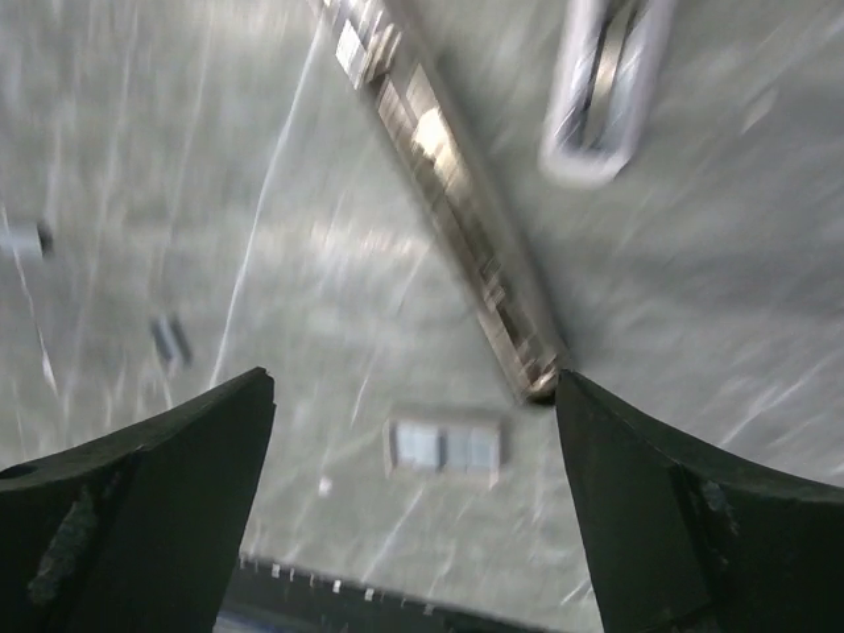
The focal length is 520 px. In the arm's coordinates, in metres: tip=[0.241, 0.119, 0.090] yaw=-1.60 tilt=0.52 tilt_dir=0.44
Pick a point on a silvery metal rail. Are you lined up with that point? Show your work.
Silvery metal rail: at (379, 52)
Where the gripper would land: (459, 298)
Offset right in the picture ≈ -0.027 m
Offset up in the picture ≈ 0.087 m
Picture right, in the arm's axes = (cos(yaw), sin(yaw)) = (cos(-1.60), sin(-1.60)) = (-0.029, -1.000)
Picture up, in the arm's axes = (-sin(yaw), cos(yaw)) = (1.000, -0.029)
Move = offset right × picture right + offset up × picture up = -0.027 × (-0.029, -1.000) + 0.087 × (1.000, -0.029) = (0.088, 0.024) m
Target = tip + move = (0.241, 0.119) + (0.088, 0.024) = (0.329, 0.143) m
Length of the move = √(0.088² + 0.024²) = 0.091 m
Lined up (within 0.02 m)? 0.091 ≥ 0.02, so no
